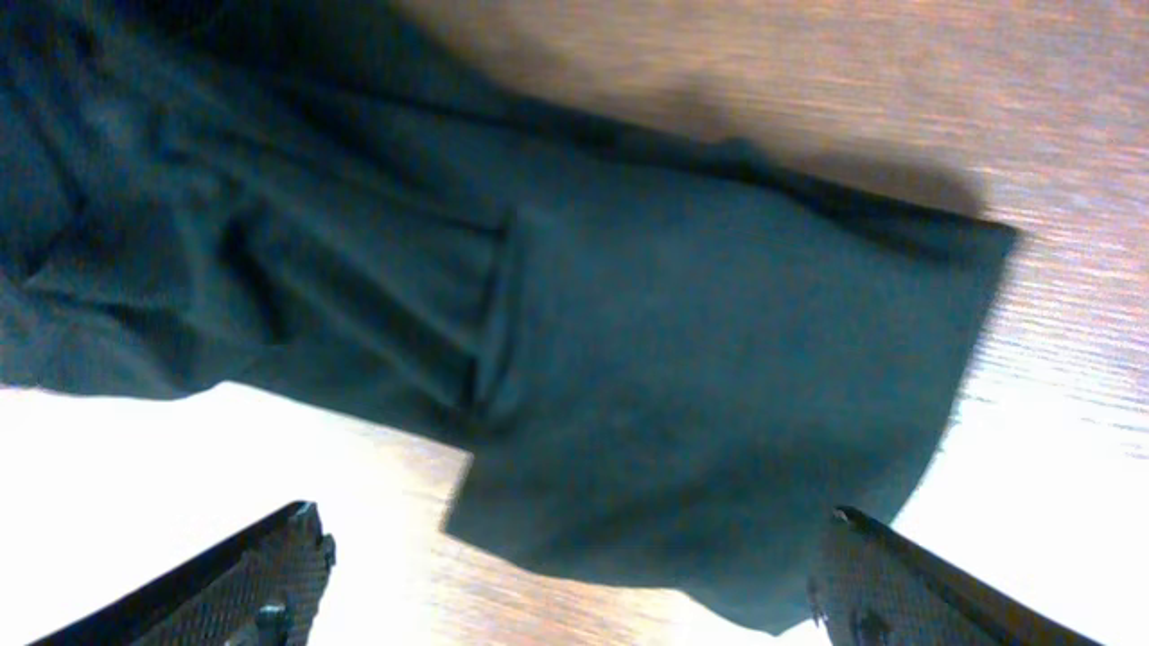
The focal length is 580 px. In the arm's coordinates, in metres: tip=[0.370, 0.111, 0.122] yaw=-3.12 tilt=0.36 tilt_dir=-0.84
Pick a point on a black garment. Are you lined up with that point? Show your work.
Black garment: at (544, 284)
Spot straight below the gripper: (648, 371)
Gap right in the image ≈ -0.036 m
Gap up in the image ≈ 0.030 m
Image right, in the arm's axes = (cos(yaw), sin(yaw)) = (cos(-3.12), sin(-3.12)) = (-1.000, -0.022)
Image up, in the arm's axes = (-sin(yaw), cos(yaw)) = (0.022, -1.000)
Move = gap right × image right + gap up × image up = -0.036 × (-1.000, -0.022) + 0.030 × (0.022, -1.000) = (0.037, -0.029) m
Target = tip + move = (0.370, 0.111) + (0.037, -0.029) = (0.407, 0.082) m
Distance to move = √(0.037² + (-0.029)²) = 0.047 m
Lined up (within 0.02 m)? 0.047 ≥ 0.02, so no
